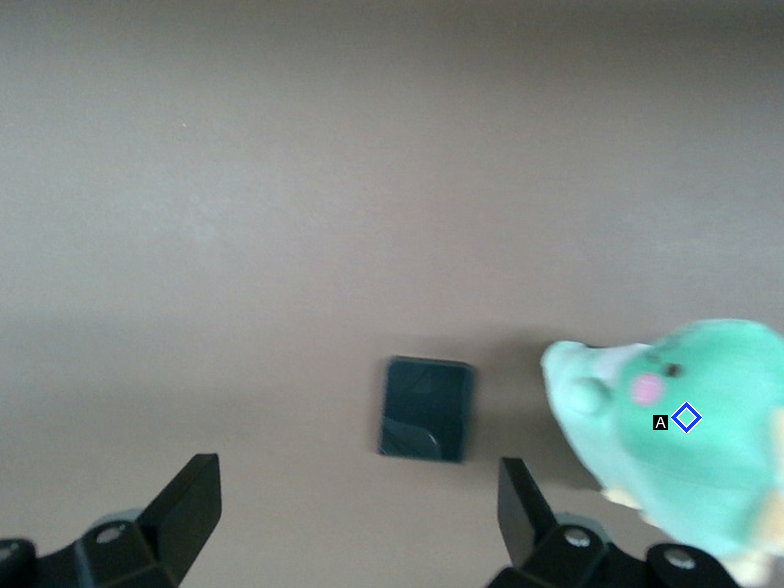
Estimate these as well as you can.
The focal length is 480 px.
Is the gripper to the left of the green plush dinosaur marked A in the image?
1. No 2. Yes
2
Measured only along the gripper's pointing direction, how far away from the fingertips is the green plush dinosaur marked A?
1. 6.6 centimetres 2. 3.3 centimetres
1
